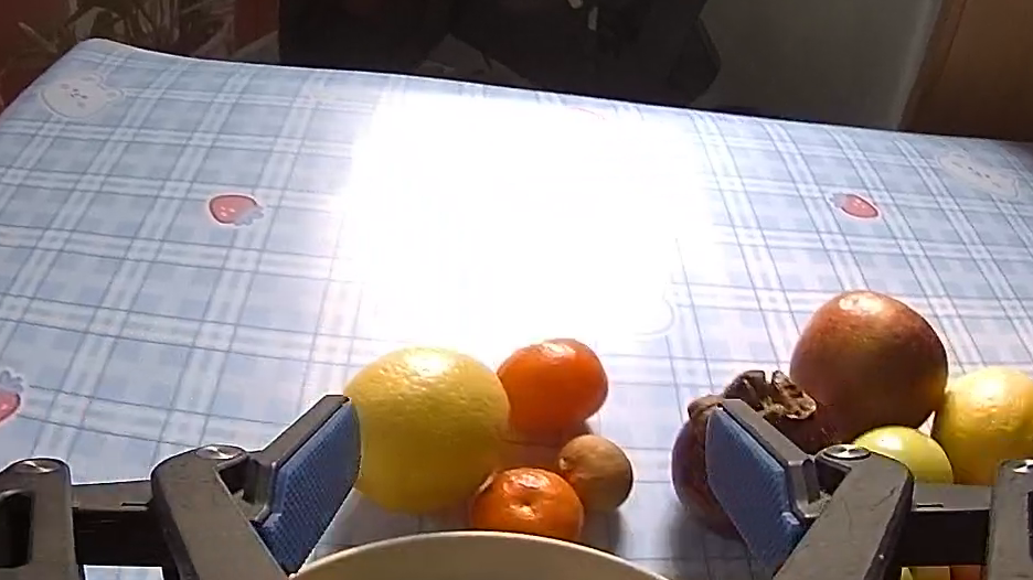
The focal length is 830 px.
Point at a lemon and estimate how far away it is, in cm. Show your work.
Location: (433, 414)
Endpoints: (420, 347), (440, 510)
Size in the image = sqrt((440 - 420)^2 + (510 - 347)^2) = 164 px
True size ≈ 5.5 cm
Depth = focal length * true size / size in the image = 830 * 5.5 / 164 = 27.8 cm
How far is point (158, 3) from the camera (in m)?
0.923
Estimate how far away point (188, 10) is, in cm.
97.6
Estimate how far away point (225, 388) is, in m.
0.306
